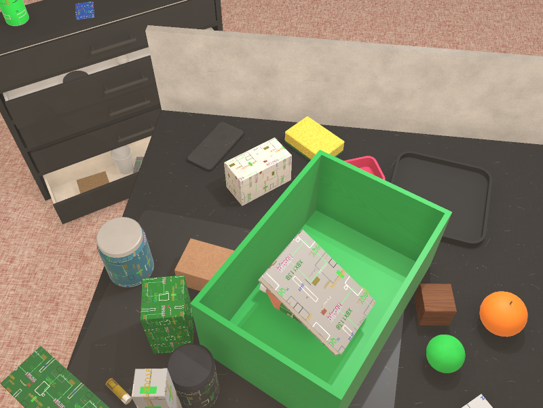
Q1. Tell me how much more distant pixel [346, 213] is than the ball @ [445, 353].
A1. Relative to the ball @ [445, 353], pixel [346, 213] is further back by 197 mm.

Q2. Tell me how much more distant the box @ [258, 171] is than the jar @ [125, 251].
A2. Relative to the jar @ [125, 251], the box @ [258, 171] is further back by 160 mm.

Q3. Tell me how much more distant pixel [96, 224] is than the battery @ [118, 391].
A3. Relative to the battery @ [118, 391], pixel [96, 224] is further back by 1079 mm.

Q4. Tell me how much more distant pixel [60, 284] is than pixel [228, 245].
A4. Relative to pixel [228, 245], pixel [60, 284] is further back by 739 mm.

